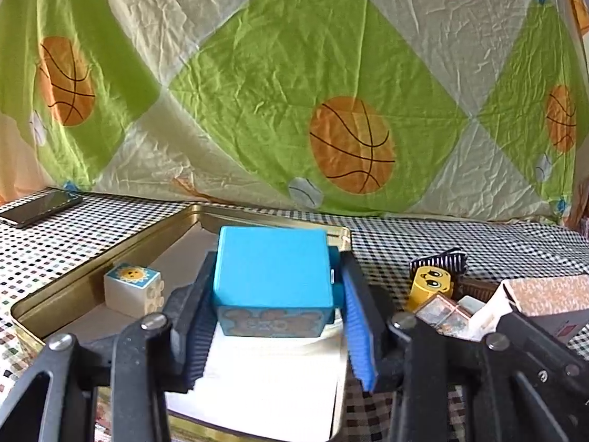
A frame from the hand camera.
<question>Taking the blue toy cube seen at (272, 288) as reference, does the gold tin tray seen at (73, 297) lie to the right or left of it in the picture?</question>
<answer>left</answer>
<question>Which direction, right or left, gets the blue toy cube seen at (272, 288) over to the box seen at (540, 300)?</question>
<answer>right</answer>
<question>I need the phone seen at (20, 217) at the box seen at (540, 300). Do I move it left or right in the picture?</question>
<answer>right</answer>
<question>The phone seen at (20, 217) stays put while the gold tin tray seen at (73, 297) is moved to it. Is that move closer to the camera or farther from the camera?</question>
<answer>farther</answer>
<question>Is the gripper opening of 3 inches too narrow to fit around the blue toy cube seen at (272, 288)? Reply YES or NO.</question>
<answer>NO</answer>
